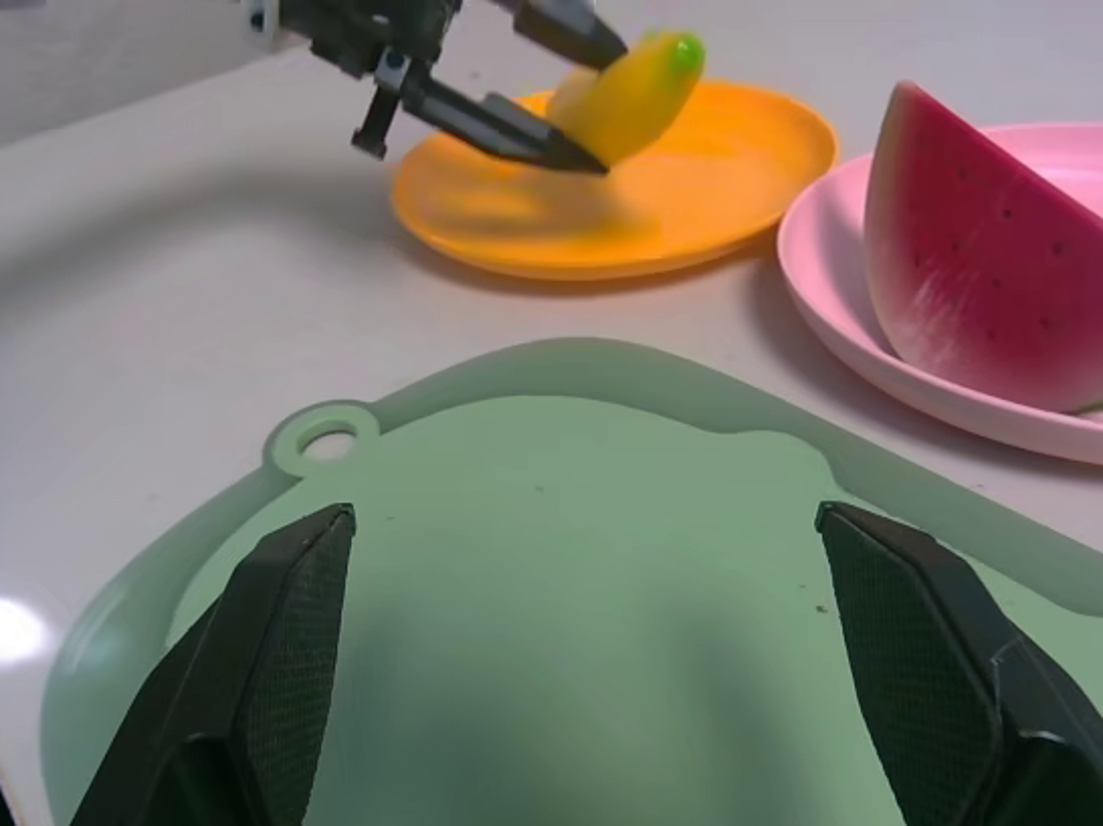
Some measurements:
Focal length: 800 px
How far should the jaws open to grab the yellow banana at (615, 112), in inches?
1.2 inches
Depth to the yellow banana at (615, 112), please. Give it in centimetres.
29.6 centimetres
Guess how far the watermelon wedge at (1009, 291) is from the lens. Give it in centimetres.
20.6 centimetres
